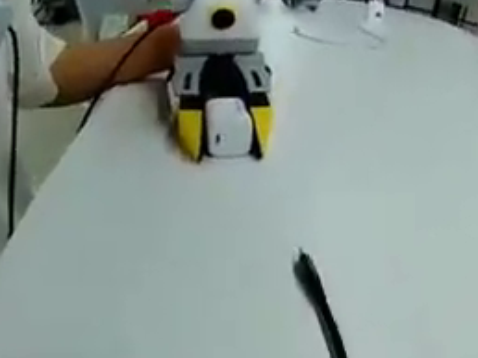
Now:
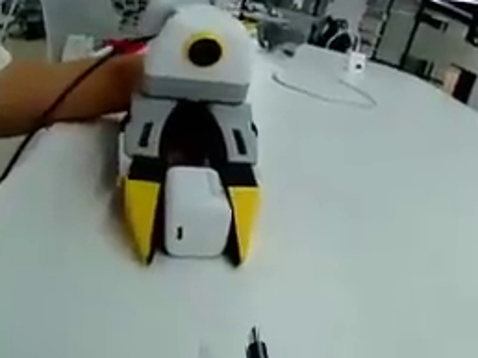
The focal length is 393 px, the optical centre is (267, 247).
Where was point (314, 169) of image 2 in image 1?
[323, 99]
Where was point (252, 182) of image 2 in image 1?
[267, 104]
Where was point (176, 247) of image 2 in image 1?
[216, 149]
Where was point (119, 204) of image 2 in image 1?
[174, 128]
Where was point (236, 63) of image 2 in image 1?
[246, 25]
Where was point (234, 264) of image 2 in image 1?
[257, 158]
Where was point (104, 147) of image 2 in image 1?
[156, 94]
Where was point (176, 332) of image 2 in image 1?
[217, 195]
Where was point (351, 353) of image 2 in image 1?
[337, 206]
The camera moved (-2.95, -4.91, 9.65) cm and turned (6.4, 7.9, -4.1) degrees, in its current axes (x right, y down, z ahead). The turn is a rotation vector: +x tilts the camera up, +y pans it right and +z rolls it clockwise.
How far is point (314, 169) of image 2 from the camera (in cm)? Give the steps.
In image 1: (323, 99)
Lens distortion: too large to triangulate
Estimated depth ≈ 37.4 cm
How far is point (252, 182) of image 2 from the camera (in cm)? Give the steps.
In image 1: (267, 104)
Lens distortion: too large to triangulate
Estimated depth ≈ 24.2 cm
